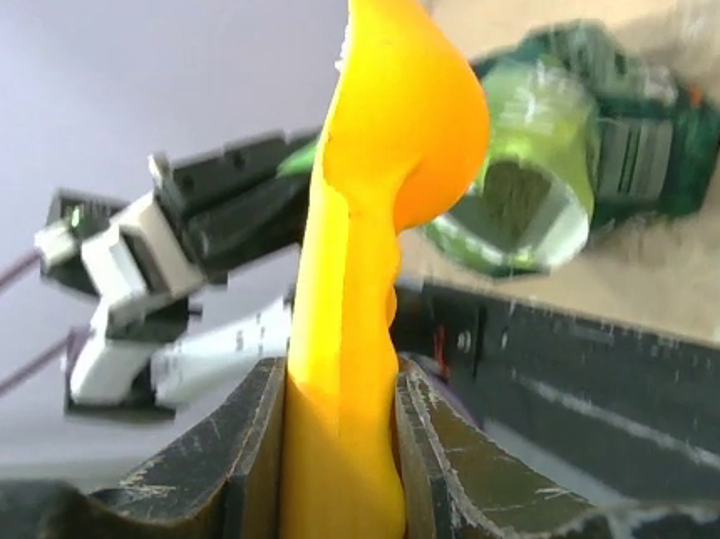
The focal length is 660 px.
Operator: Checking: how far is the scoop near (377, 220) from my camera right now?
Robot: 148 mm.
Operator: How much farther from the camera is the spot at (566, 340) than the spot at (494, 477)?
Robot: 415 mm.
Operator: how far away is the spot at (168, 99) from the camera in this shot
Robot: 846 mm.
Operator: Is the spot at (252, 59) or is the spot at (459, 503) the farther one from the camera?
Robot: The spot at (252, 59).
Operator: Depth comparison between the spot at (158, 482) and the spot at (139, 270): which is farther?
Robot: The spot at (139, 270).
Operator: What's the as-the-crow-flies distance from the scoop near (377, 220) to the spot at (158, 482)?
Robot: 83 mm.
